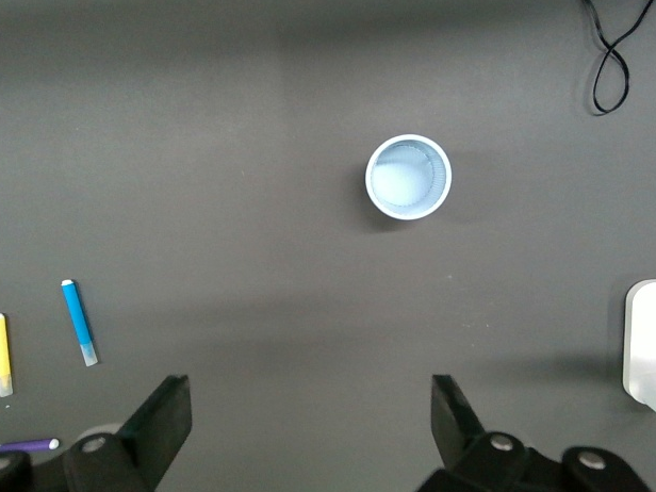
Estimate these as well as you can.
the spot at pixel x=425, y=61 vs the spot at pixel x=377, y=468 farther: The spot at pixel x=377, y=468
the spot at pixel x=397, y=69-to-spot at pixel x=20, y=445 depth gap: 13.9 cm
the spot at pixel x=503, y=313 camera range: 55.7 cm
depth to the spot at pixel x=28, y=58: 55.4 cm
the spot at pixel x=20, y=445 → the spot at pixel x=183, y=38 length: 67.2 cm
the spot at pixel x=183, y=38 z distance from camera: 53.2 cm
